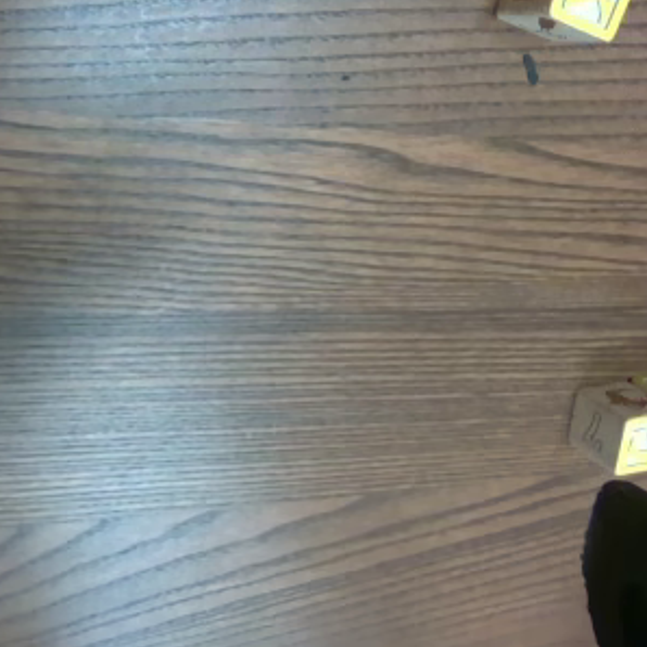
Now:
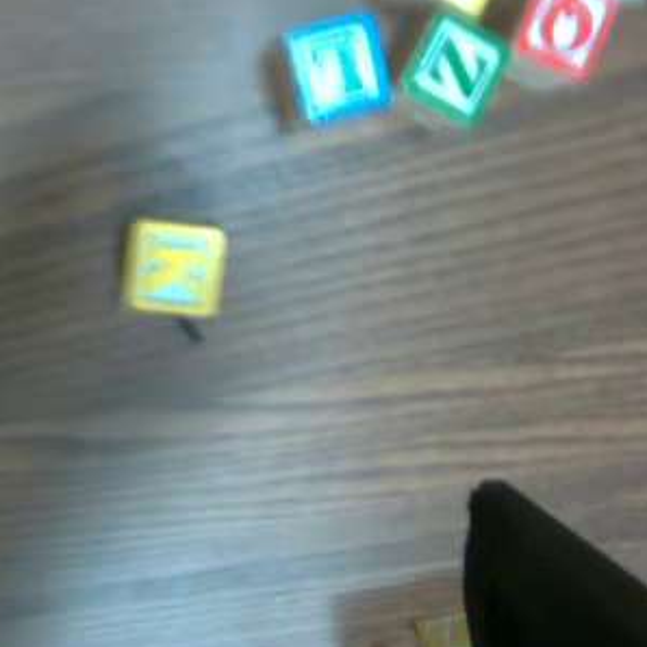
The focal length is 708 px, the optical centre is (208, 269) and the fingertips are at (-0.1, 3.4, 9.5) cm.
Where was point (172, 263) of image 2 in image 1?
out of view
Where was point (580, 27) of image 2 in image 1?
out of view
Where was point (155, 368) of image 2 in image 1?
[491, 99]
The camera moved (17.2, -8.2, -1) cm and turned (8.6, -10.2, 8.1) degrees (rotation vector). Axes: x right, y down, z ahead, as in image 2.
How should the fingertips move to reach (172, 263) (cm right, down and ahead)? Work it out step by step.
In image 1: out of view, so can't triangulate
Depth by eye ≈ 23.4 cm
Right of the camera = (x - centre x) * depth / focal length = (172 - 208) * 23.4 / 708 = -1.2 cm
Down from the camera = (y - centre y) * depth / focal length = (263 - 269) * 23.4 / 708 = -0.2 cm
From the fingertips = (right, down, depth) - fingertips = (-1.2, -0.2, 23.4) - (-0.1, 3.4, 9.5) = (-1.1, -3.6, 13.9) cm
Would closing now pinch that exact spot? no
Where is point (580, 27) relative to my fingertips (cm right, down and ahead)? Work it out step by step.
In image 1: out of view, so can't triangulate
Depth by eye ≈ 23.8 cm
Right of the camera = (x - centre x) * depth / focal length = (580 - 208) * 23.8 / 708 = 12.5 cm
Down from the camera = (y - centre y) * depth / focal length = (27 - 269) * 23.8 / 708 = -8.1 cm
From the fingertips = (right, down, depth) - fingertips = (12.5, -8.1, 23.8) - (-0.1, 3.4, 9.5) = (12.6, -11.5, 14.3) cm
Would closing now pinch that exact spot? no
